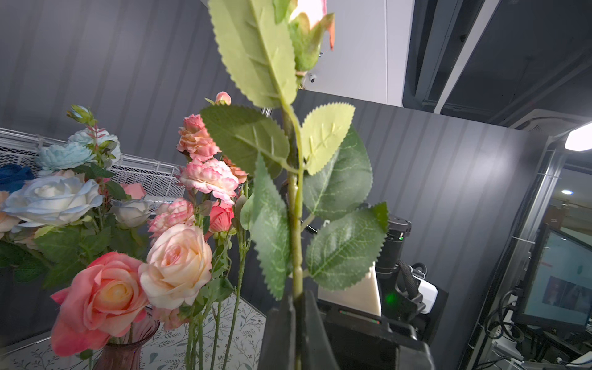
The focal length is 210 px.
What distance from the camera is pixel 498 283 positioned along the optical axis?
0.619 metres

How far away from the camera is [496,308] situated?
0.616m

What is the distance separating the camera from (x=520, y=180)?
63.0 centimetres

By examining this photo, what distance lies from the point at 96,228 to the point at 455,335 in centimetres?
98.2

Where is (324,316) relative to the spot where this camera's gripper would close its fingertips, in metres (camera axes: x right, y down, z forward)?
(0.022, 0.043, 0.064)

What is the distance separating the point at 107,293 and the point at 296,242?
0.230m

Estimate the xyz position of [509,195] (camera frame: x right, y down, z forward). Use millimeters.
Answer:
(656, 30, 637)

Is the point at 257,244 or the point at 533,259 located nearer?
the point at 257,244

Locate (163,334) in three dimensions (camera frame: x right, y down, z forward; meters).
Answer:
(-0.411, 0.430, 0.640)

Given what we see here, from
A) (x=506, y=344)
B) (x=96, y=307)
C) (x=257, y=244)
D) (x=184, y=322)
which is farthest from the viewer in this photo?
(x=506, y=344)

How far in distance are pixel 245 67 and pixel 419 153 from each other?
81.2 centimetres

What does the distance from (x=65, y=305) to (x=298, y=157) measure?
25.8 centimetres

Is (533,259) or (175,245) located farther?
(533,259)

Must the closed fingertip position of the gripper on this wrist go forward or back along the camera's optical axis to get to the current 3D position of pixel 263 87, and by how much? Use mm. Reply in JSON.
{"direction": "back", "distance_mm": 17}

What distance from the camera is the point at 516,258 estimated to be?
60.2 cm

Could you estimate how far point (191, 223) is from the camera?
0.265m

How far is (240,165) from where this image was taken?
88 millimetres

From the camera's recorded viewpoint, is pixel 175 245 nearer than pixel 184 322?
Yes

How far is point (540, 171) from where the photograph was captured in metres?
0.606

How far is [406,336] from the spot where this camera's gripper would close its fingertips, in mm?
110

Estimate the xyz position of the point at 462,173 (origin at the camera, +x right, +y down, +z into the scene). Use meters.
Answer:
(0.553, -0.038, 0.688)

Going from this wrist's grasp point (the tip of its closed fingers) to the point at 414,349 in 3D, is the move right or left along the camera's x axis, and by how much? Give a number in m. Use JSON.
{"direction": "right", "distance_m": 0.078}

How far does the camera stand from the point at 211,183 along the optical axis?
0.270m

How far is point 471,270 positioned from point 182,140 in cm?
86.5

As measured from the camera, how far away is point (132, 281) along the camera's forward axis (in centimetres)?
21.6

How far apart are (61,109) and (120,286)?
1.566 feet

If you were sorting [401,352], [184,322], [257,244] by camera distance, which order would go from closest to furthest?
[257,244] < [401,352] < [184,322]
